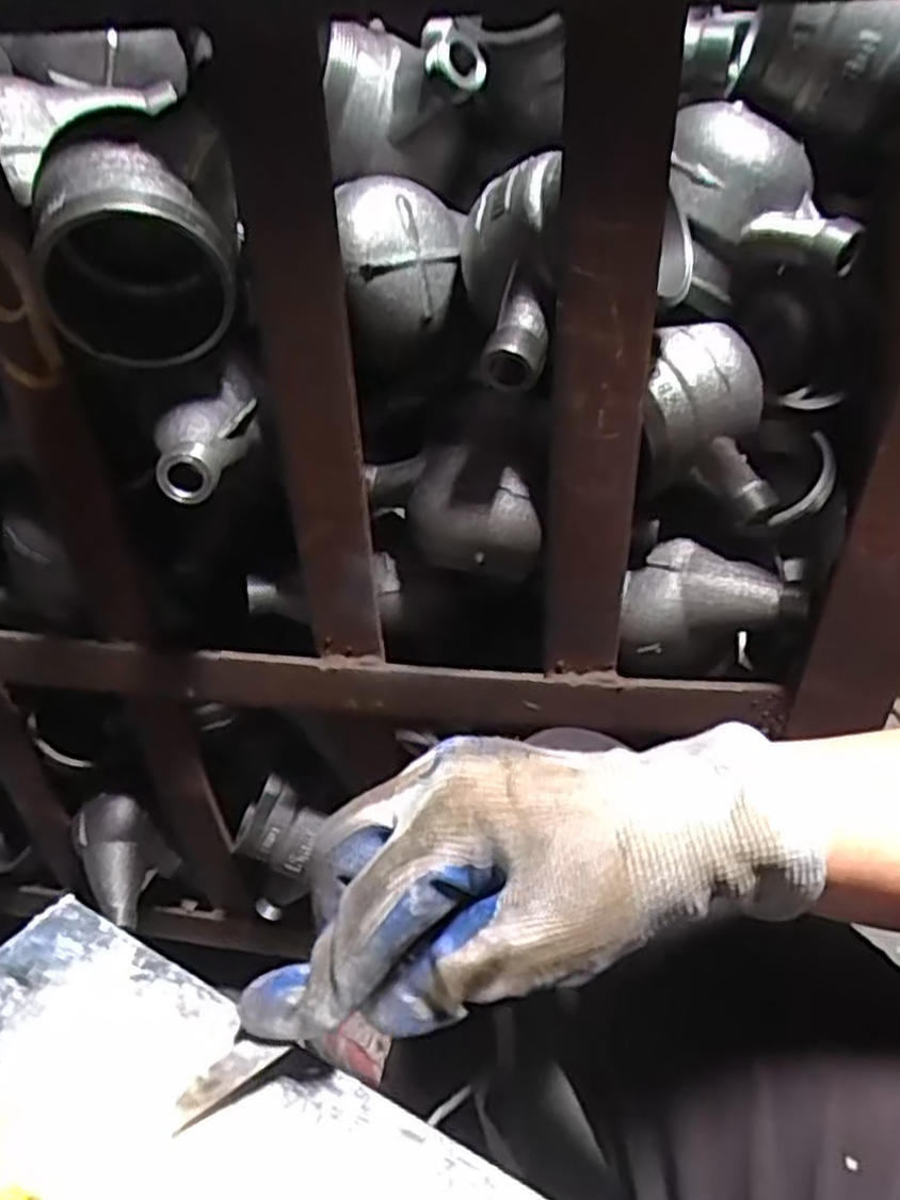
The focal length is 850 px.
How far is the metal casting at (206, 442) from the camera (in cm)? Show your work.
Edge pixels: (155, 481), (258, 400)
Physical span ≈ 5.9 cm
Span in the image = √((258 - 155)² + (481 - 400)²) = 131 px
Distance = focal length × physical span / span in the image = 850 × 5.9 / 131 = 38.3 cm
